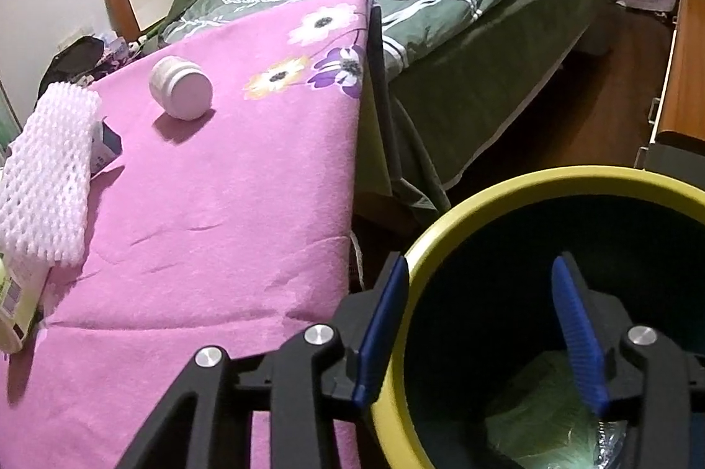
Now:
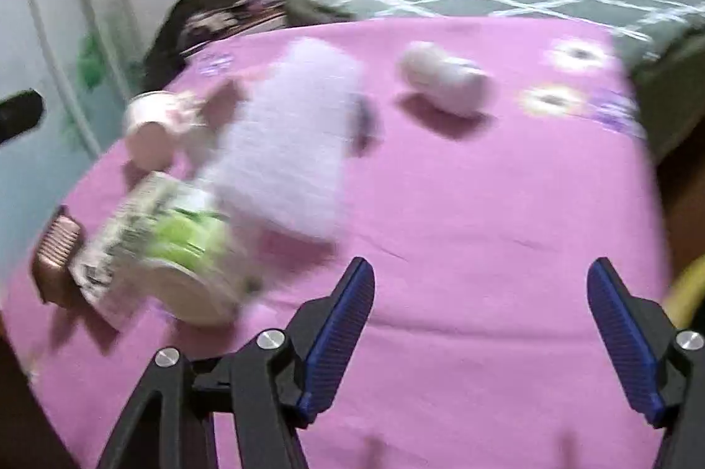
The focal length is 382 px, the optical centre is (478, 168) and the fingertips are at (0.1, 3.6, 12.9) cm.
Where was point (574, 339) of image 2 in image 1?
[219, 317]
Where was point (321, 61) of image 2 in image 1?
[64, 105]
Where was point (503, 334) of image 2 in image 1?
[160, 320]
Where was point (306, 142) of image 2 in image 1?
[51, 179]
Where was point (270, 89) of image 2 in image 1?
[25, 142]
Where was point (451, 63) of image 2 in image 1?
[171, 71]
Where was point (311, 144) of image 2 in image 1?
[54, 179]
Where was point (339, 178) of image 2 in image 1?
[81, 204]
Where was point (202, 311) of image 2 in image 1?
[7, 341]
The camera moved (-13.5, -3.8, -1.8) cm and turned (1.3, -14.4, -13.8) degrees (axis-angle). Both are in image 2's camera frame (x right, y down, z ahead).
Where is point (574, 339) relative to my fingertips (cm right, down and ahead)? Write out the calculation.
Match in image 1: (219, 317)
Lens distortion: too large to triangulate
Depth by eye ~ 16.3 cm
Right of the camera ~ 4.5 cm
Down from the camera ~ 8.0 cm
Offset = (right, down, depth) - fingertips = (4.5, 8.0, 16.3) - (0.1, 3.6, 12.9) = (4.4, 4.4, 3.4) cm
Is that point where the fingertips would close? no
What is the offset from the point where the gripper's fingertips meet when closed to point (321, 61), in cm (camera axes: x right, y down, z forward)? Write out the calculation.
Match in image 1: (64, 105)
Lens distortion: too large to triangulate
Depth by eye ~ 24.3 cm
Right of the camera ~ -11.0 cm
Down from the camera ~ -7.5 cm
Offset = (right, down, depth) - fingertips = (-11.0, -7.5, 24.3) - (0.1, 3.6, 12.9) = (-11.1, -11.1, 11.4) cm
Is that point where the fingertips would close? no
